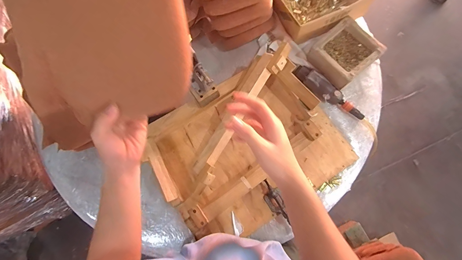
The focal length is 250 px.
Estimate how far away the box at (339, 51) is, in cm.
79.2
